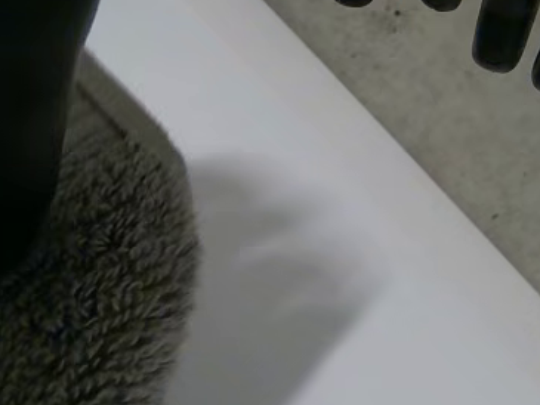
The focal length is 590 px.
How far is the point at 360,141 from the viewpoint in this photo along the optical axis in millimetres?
438

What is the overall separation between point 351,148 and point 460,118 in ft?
0.454

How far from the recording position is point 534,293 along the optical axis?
48.1 cm

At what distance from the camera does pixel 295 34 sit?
540mm

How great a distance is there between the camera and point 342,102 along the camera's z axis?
48.1 centimetres

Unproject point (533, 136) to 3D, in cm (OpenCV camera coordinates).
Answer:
(22.0, -5.5, 46.9)

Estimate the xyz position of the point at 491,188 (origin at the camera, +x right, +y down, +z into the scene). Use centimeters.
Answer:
(19.3, -1.2, 49.1)

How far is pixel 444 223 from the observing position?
0.435 meters

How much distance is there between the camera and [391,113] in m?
0.518

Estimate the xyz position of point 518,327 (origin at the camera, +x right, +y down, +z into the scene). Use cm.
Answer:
(16.8, 8.4, 37.7)

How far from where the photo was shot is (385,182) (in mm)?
408

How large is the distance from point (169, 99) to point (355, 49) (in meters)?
0.286

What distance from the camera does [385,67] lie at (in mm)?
513

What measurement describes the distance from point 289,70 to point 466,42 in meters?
0.158

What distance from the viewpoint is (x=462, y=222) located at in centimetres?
47.9
